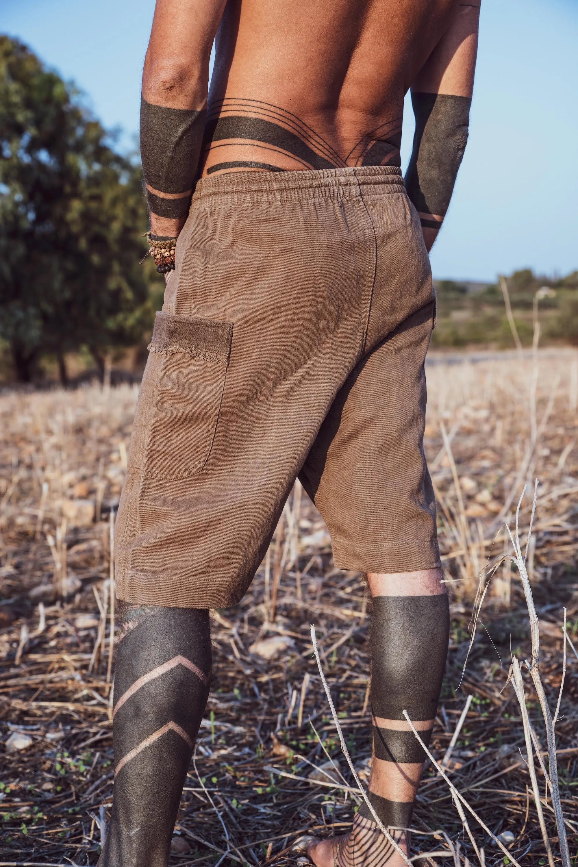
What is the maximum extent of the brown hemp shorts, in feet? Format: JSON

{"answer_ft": 2.2}

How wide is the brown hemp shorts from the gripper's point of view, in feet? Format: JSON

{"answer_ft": 1.4}

